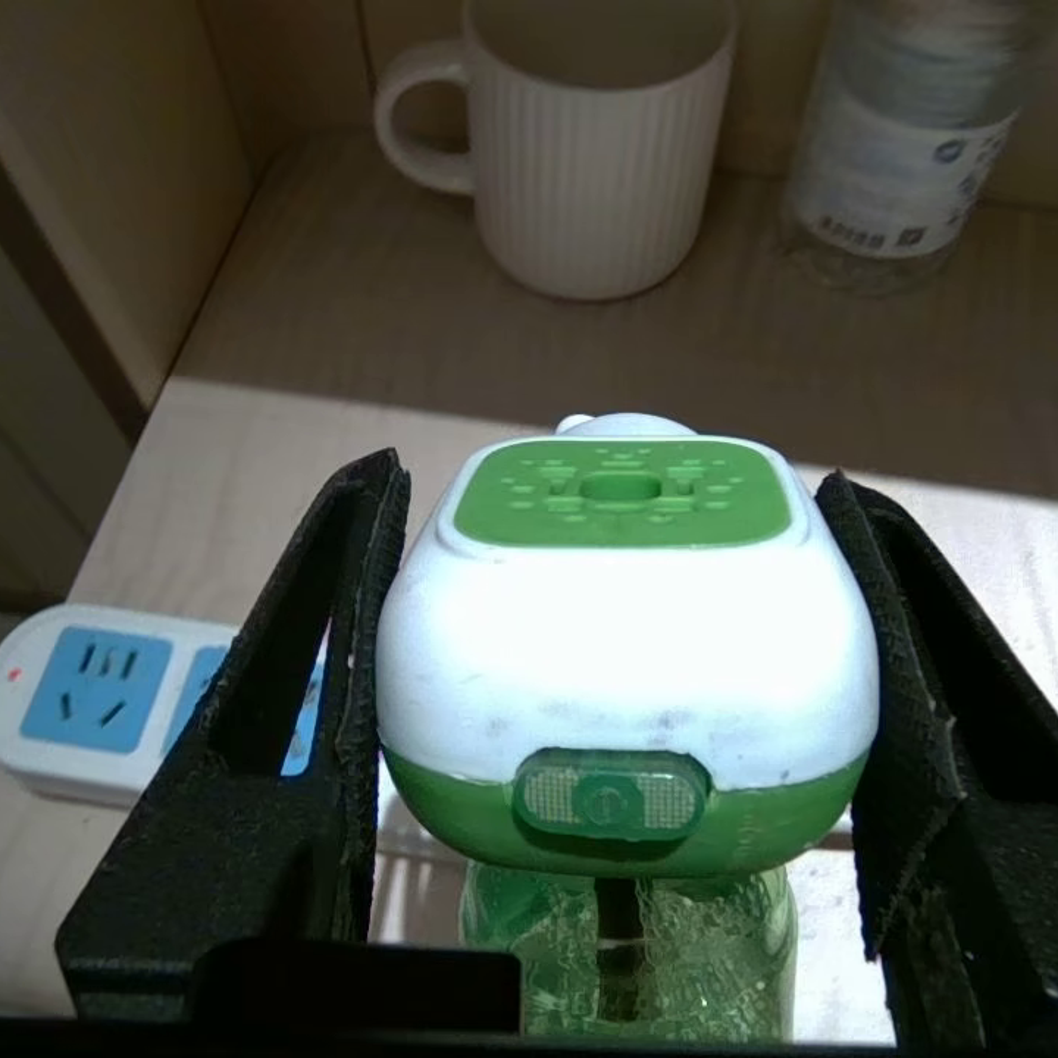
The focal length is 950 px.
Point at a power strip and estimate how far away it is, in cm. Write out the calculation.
Position in the image: (99, 698)
Endpoints: (83, 799), (114, 609)
Size in pixels = sqrt((114 - 83)^2 + (799 - 609)^2) = 193 px
Real size ≈ 5.6 cm
Distance from the camera = focal length * real size / size in pixels = 950 * 5.6 / 193 = 27.6 cm
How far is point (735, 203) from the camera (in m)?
0.410
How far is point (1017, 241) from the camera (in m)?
0.394
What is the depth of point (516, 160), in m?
0.331
